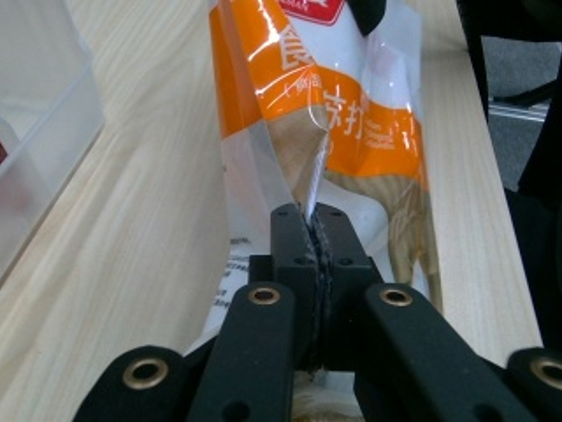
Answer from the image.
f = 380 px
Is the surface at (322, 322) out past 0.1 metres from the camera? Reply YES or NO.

NO.

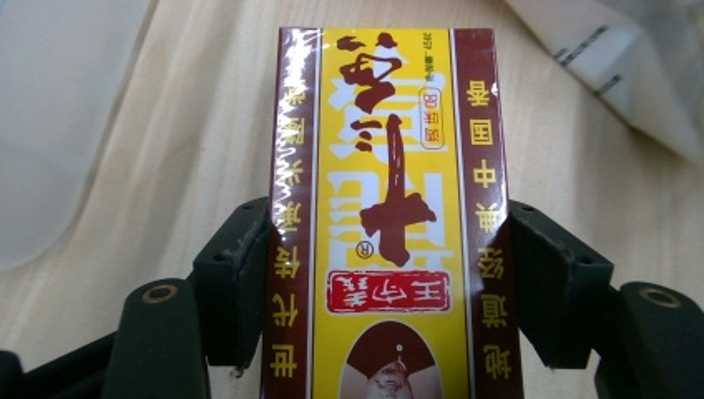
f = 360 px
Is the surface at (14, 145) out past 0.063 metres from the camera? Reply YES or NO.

YES.

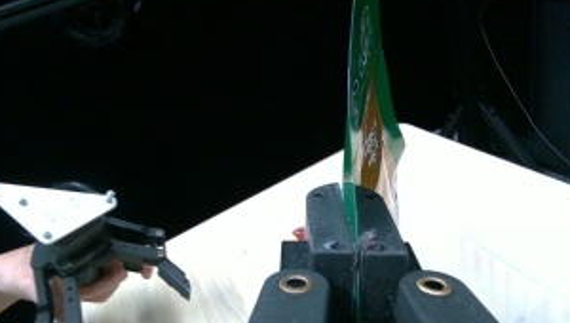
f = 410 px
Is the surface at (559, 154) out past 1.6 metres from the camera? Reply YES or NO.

NO.

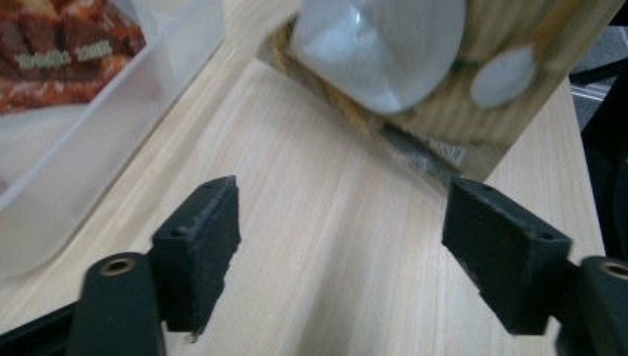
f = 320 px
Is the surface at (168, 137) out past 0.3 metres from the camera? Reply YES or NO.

NO.

